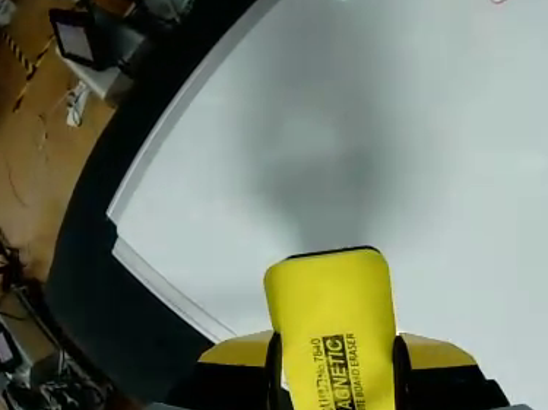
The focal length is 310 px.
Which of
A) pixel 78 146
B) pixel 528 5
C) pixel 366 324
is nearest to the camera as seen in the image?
pixel 366 324

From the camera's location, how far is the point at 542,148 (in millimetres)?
168

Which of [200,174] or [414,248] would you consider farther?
[200,174]

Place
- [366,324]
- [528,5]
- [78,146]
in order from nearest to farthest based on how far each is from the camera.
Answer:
[366,324]
[528,5]
[78,146]

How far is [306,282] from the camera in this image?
100 mm

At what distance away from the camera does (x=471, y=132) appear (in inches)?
7.13

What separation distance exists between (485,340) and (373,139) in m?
0.177

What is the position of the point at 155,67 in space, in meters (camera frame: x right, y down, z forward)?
(-0.106, -0.114, 0.231)

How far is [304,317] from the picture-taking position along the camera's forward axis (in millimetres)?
98

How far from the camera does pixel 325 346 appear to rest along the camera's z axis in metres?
0.095

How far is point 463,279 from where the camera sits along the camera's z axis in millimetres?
182

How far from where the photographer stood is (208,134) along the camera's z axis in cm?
21.7

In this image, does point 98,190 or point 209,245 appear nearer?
point 209,245

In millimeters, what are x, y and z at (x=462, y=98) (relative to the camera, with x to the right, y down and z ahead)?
(132, -79, 182)

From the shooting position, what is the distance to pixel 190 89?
8.69 inches

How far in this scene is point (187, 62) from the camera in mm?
224

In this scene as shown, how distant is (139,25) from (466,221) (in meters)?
0.971

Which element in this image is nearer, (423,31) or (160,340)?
(423,31)

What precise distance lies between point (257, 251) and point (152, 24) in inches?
35.31

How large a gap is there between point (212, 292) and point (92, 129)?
1.228 metres

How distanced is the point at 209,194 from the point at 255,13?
0.146 m

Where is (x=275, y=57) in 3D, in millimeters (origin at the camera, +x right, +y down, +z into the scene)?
(-3, -107, 208)

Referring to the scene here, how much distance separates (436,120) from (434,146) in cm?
1.9
